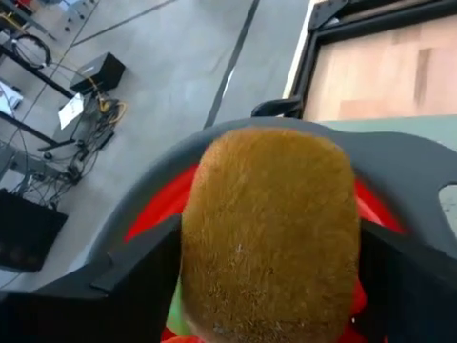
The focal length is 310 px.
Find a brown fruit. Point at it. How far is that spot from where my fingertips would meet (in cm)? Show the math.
Where the fingertips would meet: at (267, 228), depth ≈ 11.0 cm
Brown fruit: at (267, 233), depth ≈ 8.6 cm
Forward = object depth - fingertip depth = 8.6 - 11.0 = -2.4 cm
Right of the fingertips ≈ -0.2 cm
Down from the fingertips ≈ -0.3 cm
Distance = √(forward² + right² + down²) = √((-2.4)² + (-0.2)² + (-0.3)²) = 2.4 cm
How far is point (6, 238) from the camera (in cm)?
210.6
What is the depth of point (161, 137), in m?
2.211
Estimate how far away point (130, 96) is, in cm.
277.4
